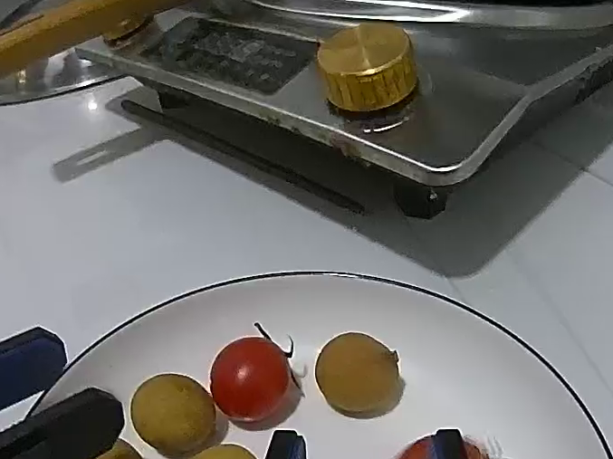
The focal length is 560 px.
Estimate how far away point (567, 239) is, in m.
0.267
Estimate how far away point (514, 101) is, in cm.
20.7
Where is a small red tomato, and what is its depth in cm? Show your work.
Location: (249, 383)
Endpoints: (220, 409), (279, 349)
Size in the image = √((279 - 220)² + (409 - 349)²) = 84 px
Real size ≈ 2.6 cm
Distance from the camera = focal length × real size / size in the image = 560 × 2.6 / 84 = 17.3 cm
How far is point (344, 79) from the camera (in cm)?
20.0
